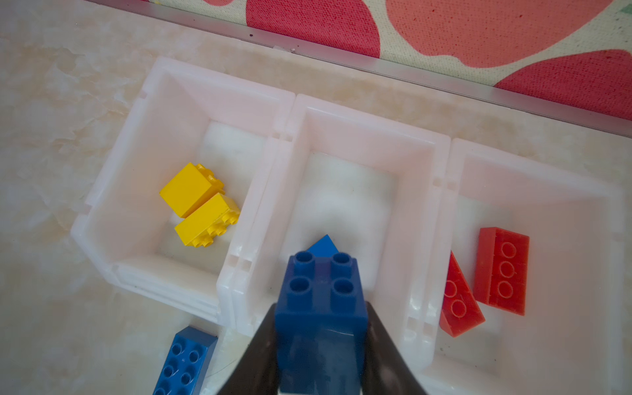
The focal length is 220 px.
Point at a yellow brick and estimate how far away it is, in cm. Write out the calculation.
Location: (194, 184)
Edge pixels: (178, 173), (203, 203)
Apparent span = sqrt((203 - 178)^2 + (203 - 173)^2) = 39 px
Actual span ≈ 3.6 cm
Depth = focal length * actual span / apparent span = 220 * 3.6 / 39 = 20.3 cm
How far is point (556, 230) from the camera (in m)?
0.179
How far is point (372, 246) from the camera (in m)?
0.222
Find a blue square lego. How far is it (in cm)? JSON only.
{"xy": [323, 249], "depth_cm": 19.0}
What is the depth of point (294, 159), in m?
0.170
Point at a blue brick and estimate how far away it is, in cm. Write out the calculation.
Location: (321, 318)
Edge pixels: (275, 321), (367, 325)
Apparent span = sqrt((367 - 275)^2 + (325 - 321)^2) = 92 px
Actual span ≈ 3.1 cm
Depth = focal length * actual span / apparent span = 220 * 3.1 / 92 = 7.4 cm
